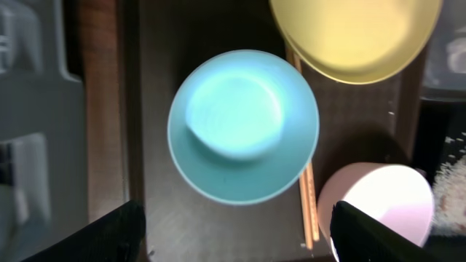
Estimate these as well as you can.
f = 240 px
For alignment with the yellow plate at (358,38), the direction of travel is right.
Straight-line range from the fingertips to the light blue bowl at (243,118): 13.6 cm.
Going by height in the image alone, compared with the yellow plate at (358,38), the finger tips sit lower.
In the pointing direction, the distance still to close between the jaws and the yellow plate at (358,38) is 18.3 cm.
